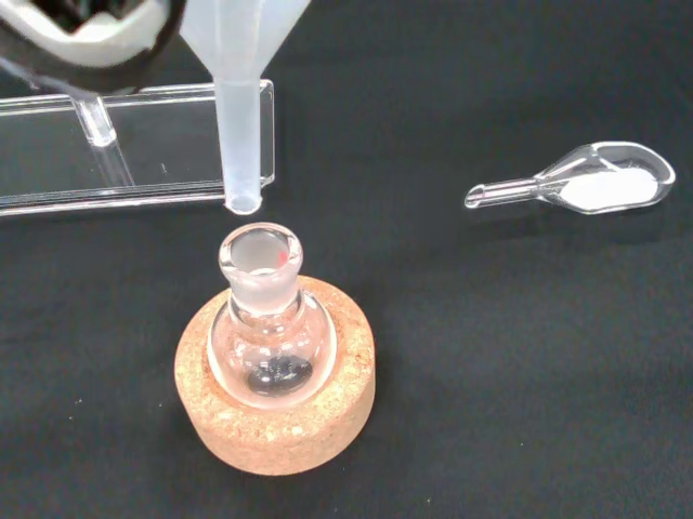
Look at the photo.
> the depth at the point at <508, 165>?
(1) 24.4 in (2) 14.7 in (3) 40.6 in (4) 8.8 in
2
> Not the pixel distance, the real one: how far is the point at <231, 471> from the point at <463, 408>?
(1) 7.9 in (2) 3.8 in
2
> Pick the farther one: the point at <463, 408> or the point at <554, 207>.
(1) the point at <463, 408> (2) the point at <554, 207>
2
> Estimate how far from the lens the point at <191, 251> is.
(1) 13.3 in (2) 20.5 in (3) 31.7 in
1
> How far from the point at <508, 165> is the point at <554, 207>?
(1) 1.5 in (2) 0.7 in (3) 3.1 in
1
